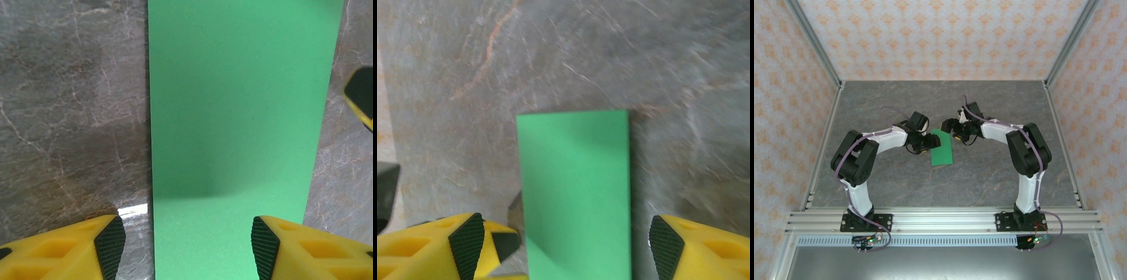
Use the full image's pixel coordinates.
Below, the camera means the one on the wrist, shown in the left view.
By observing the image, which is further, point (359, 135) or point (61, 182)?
point (359, 135)

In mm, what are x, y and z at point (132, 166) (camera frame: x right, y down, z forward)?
(-20, 10, 89)

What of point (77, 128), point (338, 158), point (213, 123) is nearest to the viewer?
point (77, 128)

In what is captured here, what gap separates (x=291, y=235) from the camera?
7.1cm

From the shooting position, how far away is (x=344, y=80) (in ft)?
0.466

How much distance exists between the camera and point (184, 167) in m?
0.101

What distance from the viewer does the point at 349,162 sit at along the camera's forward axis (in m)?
0.173

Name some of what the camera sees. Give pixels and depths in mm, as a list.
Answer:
- table (70, 117): 75 mm

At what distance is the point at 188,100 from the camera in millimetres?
94

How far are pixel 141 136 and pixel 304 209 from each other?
0.131m

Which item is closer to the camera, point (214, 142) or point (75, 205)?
point (75, 205)

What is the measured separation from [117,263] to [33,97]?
0.069 meters

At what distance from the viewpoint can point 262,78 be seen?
0.359 feet

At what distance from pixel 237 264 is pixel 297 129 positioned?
87 mm

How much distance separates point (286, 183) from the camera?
140 millimetres

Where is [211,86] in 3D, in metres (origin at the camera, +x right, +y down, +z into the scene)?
(0.012, -0.023, 0.097)

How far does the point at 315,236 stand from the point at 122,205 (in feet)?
0.227

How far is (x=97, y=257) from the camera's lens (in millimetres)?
71
